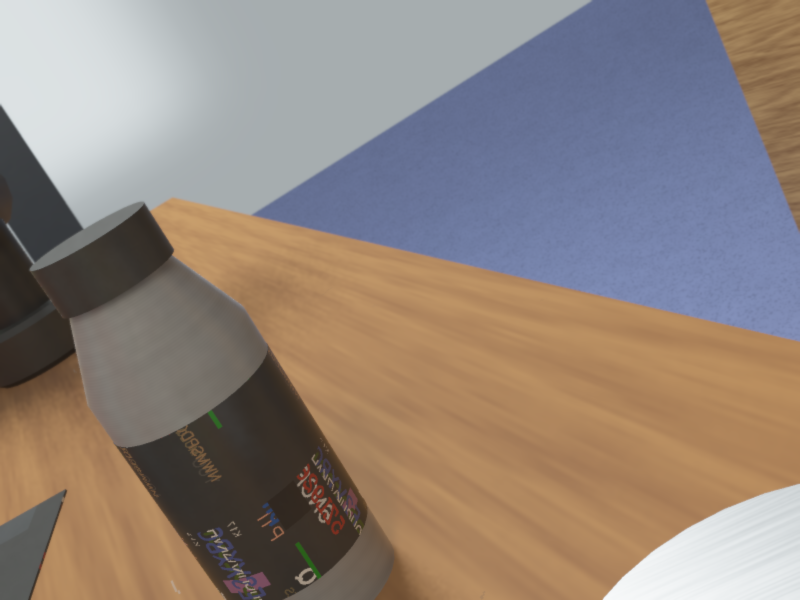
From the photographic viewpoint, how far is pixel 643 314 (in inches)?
12.46

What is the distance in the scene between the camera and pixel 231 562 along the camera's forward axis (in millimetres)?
242

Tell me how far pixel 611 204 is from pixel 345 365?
7.406 feet

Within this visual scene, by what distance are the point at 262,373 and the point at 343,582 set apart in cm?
5.6

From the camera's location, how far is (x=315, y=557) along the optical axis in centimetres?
24.4

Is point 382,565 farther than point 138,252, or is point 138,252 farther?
point 382,565

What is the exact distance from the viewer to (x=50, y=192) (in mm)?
2551

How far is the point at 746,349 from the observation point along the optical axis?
0.27m

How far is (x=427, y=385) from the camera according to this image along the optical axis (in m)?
0.35

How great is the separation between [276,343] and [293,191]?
4.40 meters

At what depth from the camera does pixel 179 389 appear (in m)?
0.23

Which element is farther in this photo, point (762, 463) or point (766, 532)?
point (762, 463)

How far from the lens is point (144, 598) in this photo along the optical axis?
315 mm

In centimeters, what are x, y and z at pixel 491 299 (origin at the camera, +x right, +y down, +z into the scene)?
(3.5, 0.0, 38.9)

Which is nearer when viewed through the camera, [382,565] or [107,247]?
[107,247]

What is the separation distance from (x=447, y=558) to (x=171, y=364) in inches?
3.34

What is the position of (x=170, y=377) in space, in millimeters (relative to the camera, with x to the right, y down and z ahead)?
(-51, 17, 225)

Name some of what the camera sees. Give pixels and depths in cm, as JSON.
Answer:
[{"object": "bottle", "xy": [211, 419], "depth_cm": 23.0}]
